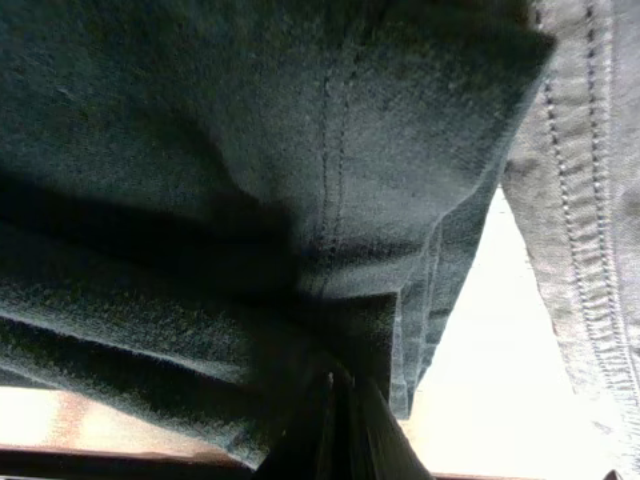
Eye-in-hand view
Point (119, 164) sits 10.1 centimeters from the camera.
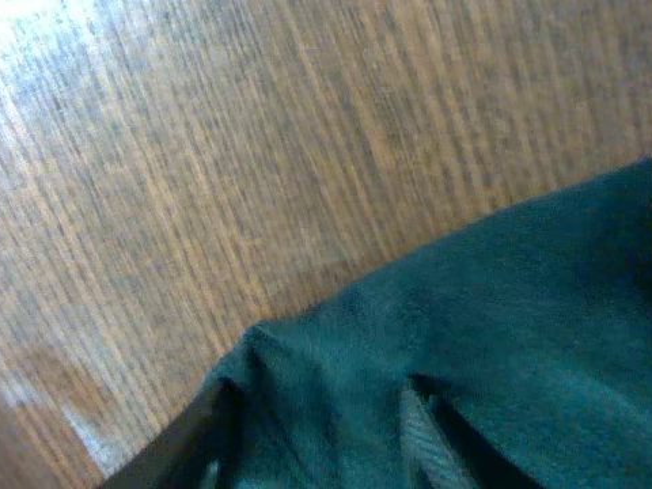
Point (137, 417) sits 10.3 centimeters from the camera.
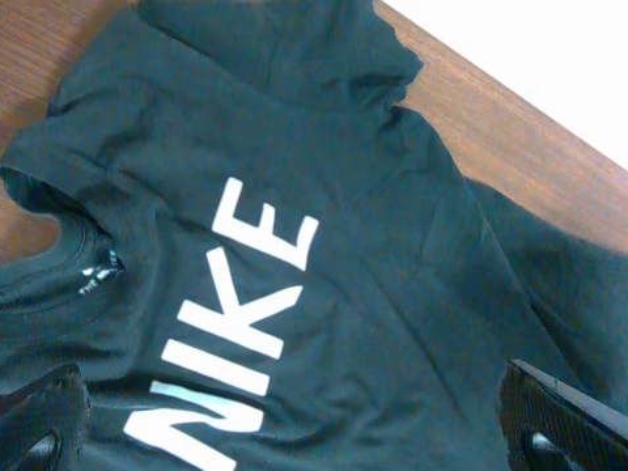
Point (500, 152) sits 46.4 centimeters from the camera.
